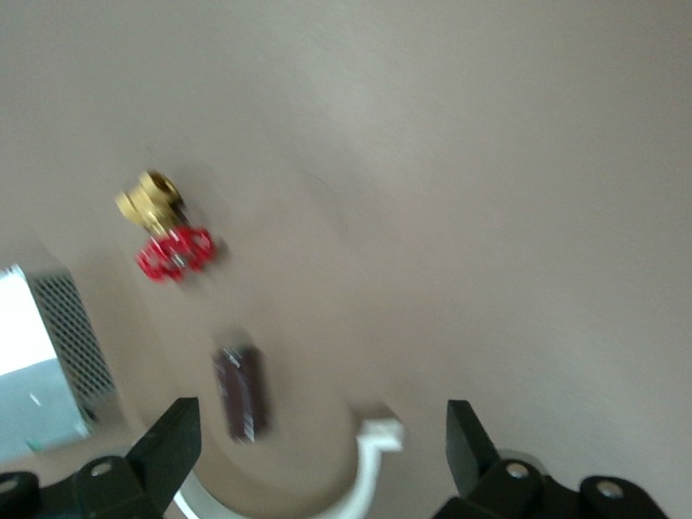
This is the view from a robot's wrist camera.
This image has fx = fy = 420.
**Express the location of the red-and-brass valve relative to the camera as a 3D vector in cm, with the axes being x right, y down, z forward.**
-11.3, -1.0, 27.2

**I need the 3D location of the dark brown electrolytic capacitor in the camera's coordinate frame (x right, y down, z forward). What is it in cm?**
-8.0, 7.3, 30.3

